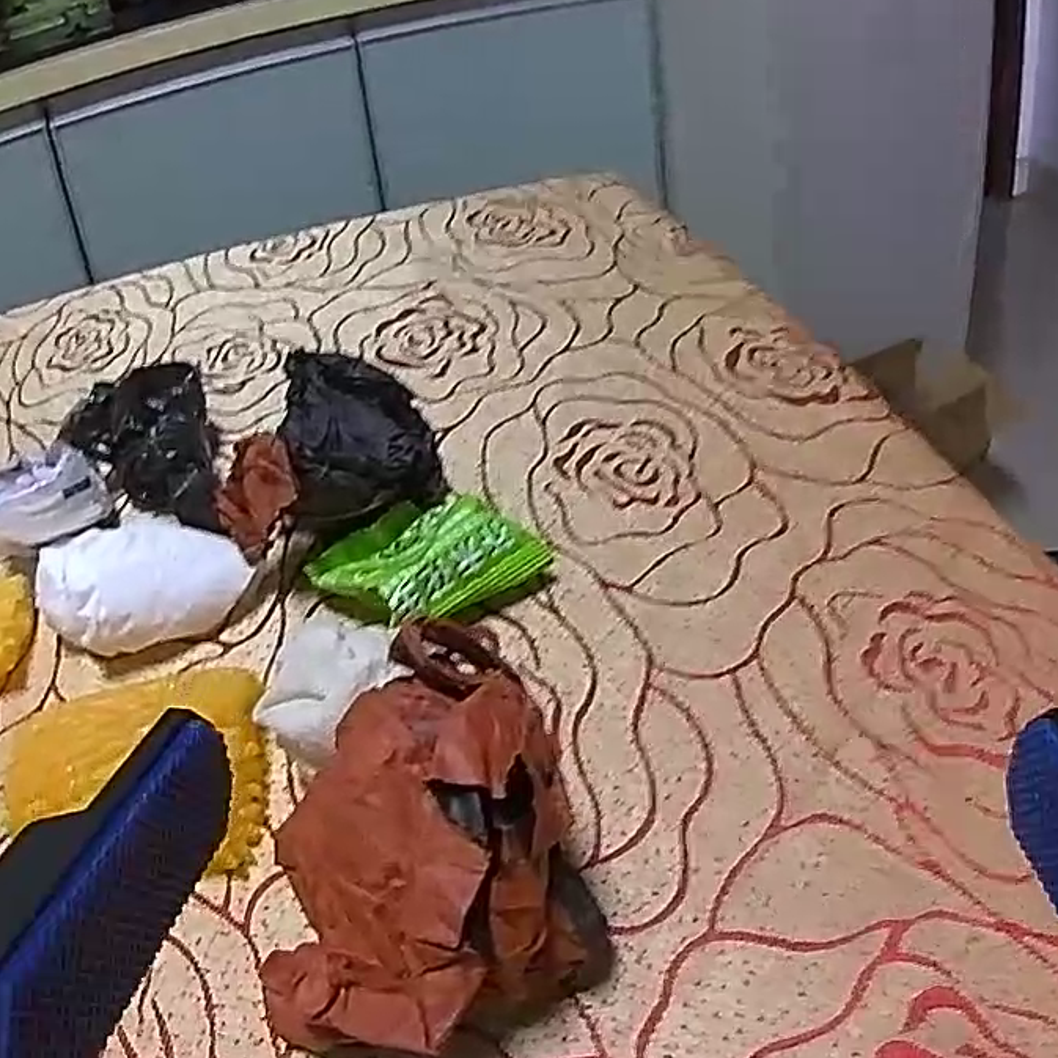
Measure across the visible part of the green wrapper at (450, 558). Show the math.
Physical span ≈ 7.2 cm
Endpoints: (322, 595), (539, 534)
Apparent span = √((539 − 322)² + (595 − 534)²) = 225 px
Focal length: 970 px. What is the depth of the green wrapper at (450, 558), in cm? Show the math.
Depth = focal length × physical span / apparent span = 970 × 7.2 / 225 = 31.0 cm
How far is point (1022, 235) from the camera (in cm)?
215.2
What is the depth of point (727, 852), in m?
0.224
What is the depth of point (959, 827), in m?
0.222
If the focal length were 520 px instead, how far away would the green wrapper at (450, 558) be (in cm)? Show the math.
Depth = focal length × physical span / apparent span = 520 × 7.2 / 225 = 16.6 cm
